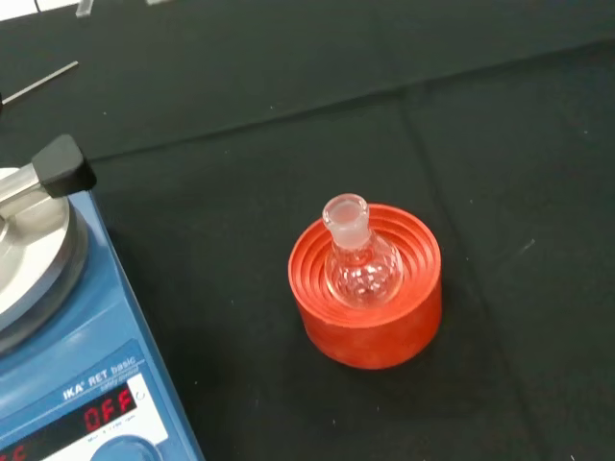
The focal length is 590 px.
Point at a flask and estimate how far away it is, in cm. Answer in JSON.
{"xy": [358, 265], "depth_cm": 34.8}
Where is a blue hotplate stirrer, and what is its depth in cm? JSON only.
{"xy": [68, 394], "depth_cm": 33.2}
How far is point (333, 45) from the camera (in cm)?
60.9
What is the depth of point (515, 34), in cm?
56.7
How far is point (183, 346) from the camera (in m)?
0.401
